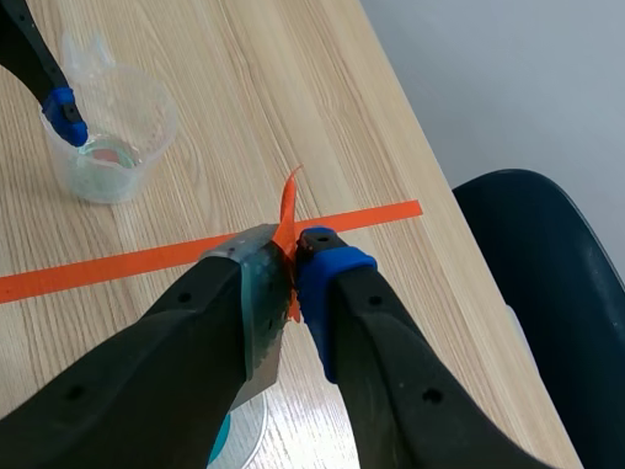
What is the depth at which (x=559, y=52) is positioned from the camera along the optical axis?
0.892 m

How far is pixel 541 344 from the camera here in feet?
1.868

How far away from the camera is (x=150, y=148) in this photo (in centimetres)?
43.8

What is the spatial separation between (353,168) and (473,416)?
1.638 feet

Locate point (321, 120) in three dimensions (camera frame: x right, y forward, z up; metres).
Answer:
(0.011, 0.559, 0.132)

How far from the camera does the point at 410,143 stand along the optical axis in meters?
0.605

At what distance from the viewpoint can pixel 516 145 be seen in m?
1.110

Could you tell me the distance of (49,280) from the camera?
1.242 feet

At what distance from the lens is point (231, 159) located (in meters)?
0.490

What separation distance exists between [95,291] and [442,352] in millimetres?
338

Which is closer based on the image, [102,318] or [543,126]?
[102,318]

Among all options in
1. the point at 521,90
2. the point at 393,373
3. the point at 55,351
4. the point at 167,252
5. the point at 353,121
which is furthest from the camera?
the point at 521,90

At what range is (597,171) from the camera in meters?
1.105

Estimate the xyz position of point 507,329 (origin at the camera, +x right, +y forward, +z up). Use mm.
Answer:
(229, 551, -111)

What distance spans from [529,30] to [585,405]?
68.0 centimetres

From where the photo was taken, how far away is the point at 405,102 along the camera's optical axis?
2.068 feet

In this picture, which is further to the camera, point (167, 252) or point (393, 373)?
point (167, 252)

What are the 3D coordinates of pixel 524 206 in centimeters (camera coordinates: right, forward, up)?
(26.1, 57.8, 3.5)

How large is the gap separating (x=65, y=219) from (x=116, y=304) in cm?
8.2

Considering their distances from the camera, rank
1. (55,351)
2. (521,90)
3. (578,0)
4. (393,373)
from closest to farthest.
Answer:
(393,373), (55,351), (578,0), (521,90)

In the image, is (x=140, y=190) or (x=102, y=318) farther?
(x=140, y=190)

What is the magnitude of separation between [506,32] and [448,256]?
0.570m

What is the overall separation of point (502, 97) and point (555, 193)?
1.702 ft
